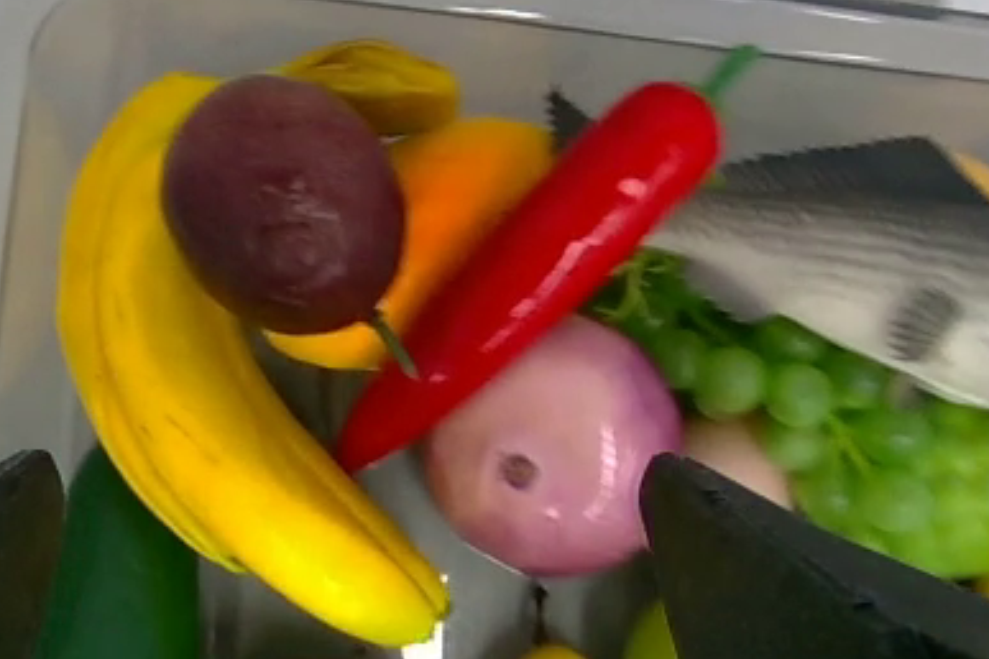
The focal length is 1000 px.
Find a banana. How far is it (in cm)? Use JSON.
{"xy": [177, 397], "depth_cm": 25.3}
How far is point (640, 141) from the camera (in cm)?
25.9
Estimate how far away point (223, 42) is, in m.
0.288
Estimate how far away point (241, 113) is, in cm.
23.2
